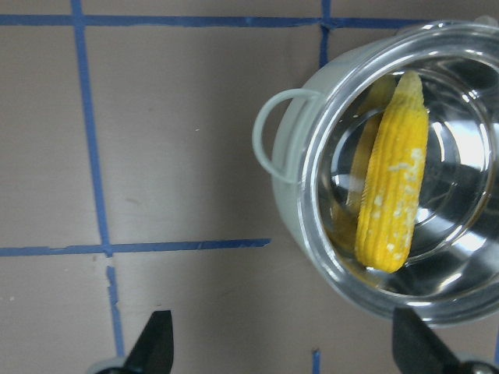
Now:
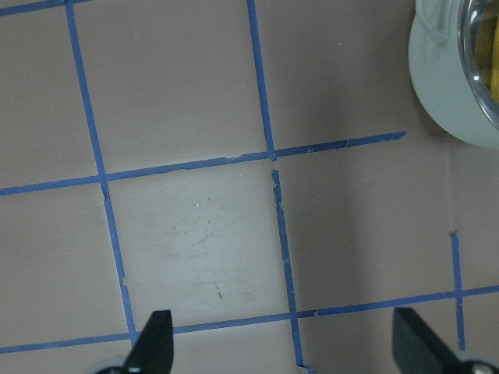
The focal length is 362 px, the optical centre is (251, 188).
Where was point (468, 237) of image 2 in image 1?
[331, 355]
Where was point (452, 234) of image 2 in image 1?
[314, 351]
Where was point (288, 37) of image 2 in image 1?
[135, 114]
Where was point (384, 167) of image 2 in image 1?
[243, 275]
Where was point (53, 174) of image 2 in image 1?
out of view
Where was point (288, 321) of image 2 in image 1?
out of view
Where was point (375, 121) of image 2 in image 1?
[236, 223]
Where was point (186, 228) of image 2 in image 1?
out of view
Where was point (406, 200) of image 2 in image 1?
[265, 313]
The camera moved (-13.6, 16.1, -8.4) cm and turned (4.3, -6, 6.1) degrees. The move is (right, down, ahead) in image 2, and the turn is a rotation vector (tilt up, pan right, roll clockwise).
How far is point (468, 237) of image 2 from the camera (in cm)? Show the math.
In image 1: (331, 355)
Lens distortion: small
Corrected for the turn = (331, 355) rotated by (-4.3, 6, -6.1) degrees = (396, 383)
Shift in y = 383 - 237 = 146 px
Pixels from centre = 383 - 188 = 195 px
Depth = (focal length * move down - pixels from centre * move ahead) / shift = (362 * 16.1 - 195 * (-8.4)) / 146 = (5828.2 - (-1638)) / 146 = 7466.2 / 146 = 51.1 cm
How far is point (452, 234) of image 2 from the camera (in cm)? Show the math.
In image 1: (314, 351)
Lens distortion: small
Corrected for the turn = (314, 351) rotated by (-4.3, 6, -6.1) degrees = (377, 380)
Shift in y = 380 - 234 = 146 px
Pixels from centre = 380 - 188 = 192 px
Depth = (focal length * move down - pixels from centre * move ahead) / shift = (362 * 16.1 - 192 * (-8.4)) / 146 = (5828.2 - (-1612.8)) / 146 = 7441 / 146 = 51.0 cm
